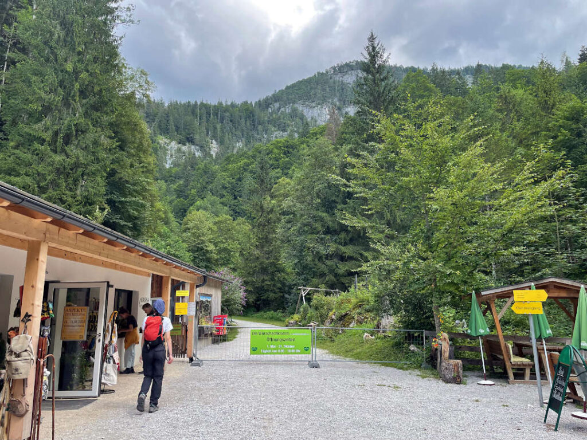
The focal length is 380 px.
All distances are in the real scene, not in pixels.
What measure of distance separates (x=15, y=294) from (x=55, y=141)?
15391mm

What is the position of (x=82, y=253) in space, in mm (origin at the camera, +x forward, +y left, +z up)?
(5508, 3062, -486)

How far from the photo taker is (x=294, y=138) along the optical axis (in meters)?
74.2

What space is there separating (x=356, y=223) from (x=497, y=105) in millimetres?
22261

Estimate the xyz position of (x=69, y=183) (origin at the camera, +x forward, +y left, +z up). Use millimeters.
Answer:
(18469, 10881, 1769)

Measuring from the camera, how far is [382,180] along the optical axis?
1380 centimetres

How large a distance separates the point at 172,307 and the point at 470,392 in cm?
1233

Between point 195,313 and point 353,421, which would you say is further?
point 195,313

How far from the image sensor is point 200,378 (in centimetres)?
892

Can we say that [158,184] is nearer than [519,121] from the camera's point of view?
No

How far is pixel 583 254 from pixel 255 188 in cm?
3985

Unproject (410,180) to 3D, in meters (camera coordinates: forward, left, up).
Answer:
(12.34, -3.79, 1.29)

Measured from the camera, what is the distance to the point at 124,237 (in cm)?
566

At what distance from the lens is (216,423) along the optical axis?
5336mm

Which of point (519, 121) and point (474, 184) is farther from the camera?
point (519, 121)

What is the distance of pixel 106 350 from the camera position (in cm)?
717

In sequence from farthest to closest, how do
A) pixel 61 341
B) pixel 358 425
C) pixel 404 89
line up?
pixel 404 89
pixel 61 341
pixel 358 425

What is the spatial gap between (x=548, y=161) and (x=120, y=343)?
717 inches

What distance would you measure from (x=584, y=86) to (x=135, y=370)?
3345cm

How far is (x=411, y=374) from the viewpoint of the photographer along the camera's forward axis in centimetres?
1010

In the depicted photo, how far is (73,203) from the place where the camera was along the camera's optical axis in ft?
59.7

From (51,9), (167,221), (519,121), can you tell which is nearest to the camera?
(51,9)

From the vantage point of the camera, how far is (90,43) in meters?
20.9
